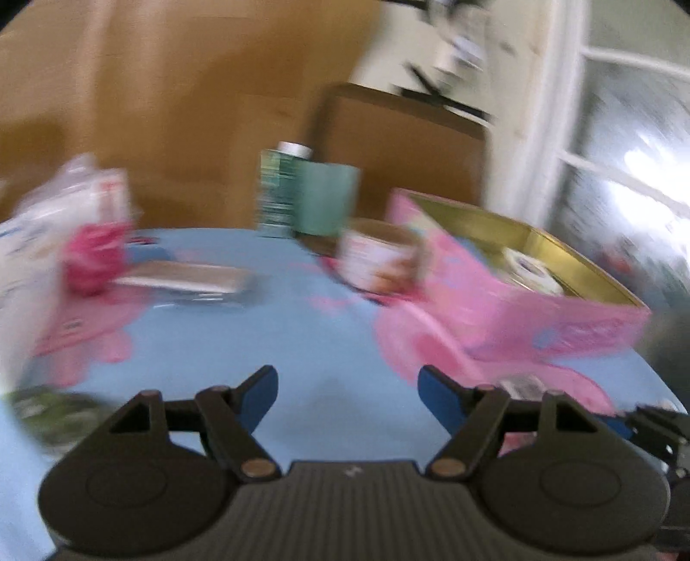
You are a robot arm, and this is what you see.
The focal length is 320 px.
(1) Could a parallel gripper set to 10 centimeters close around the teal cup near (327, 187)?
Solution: yes
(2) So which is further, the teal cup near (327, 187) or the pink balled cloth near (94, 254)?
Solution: the teal cup
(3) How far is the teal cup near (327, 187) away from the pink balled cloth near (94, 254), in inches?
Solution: about 12.1 inches
